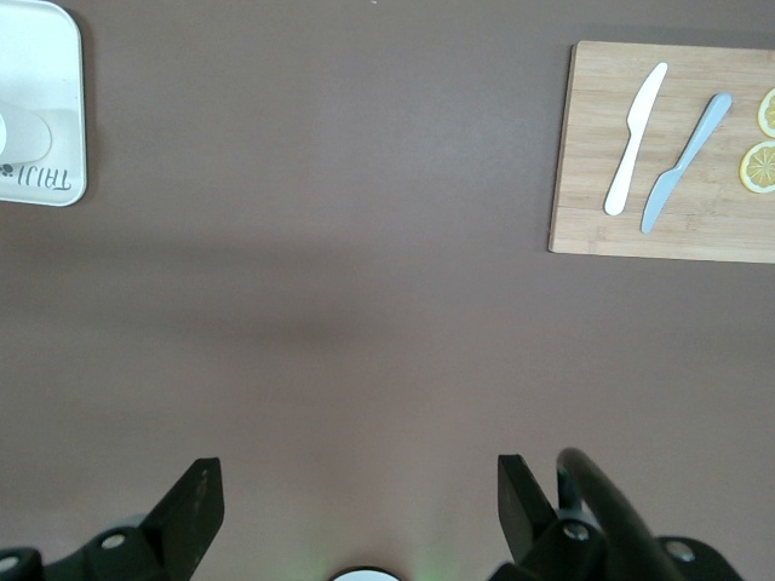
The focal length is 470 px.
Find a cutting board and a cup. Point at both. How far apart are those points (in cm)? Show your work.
Cutting board: at (711, 218), depth ≈ 56.0 cm
Cup: at (26, 136), depth ≈ 54.0 cm
Gap in the image plane ≈ 81.6 cm
Depth gap = 56.0 − 54.0 = 2.0 cm
Distance = √(gap in the image plane² + depth gap²) = √(81.6² + 2.0²) = 81.6 cm
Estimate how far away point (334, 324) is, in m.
0.598
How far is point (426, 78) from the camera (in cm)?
53.5
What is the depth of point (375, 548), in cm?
67.3
